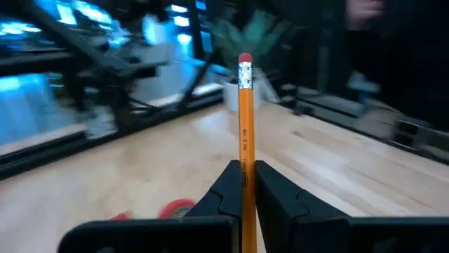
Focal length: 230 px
For alignment with the orange pencil at 244,133, how should the TCP move sideways and vertically in the tool frame?

left 2 millimetres, then up 17 millimetres

how far away is the orange pencil at 244,133 from the camera in this shot

~106 millimetres

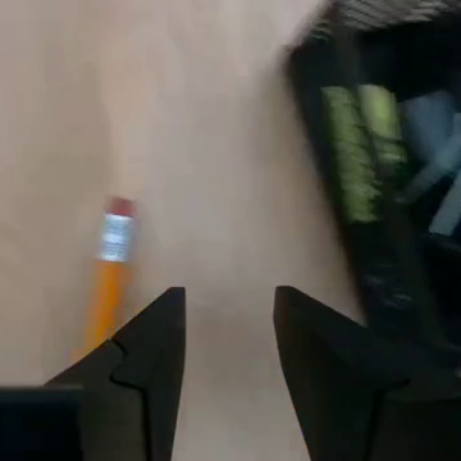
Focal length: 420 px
For alignment with the organizer at 443,192, how should the TCP move sideways and vertically in the tool frame?

right 68 millimetres, then up 23 millimetres

how far away is the organizer at 443,192 from the camera in this shot

~127 millimetres

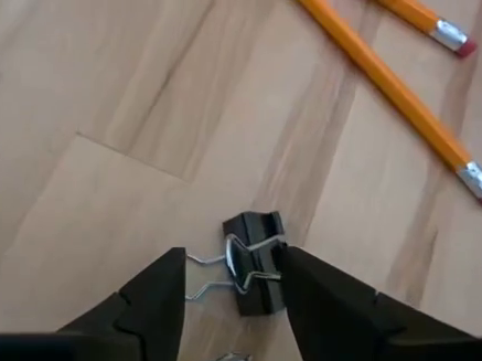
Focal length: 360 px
For alignment with the black binder clip at 252,271, how should the TCP move sideways and vertically in the tool frame?

right 7 millimetres, then down 7 millimetres

how far away is the black binder clip at 252,271 from the camera in this shot

~118 millimetres

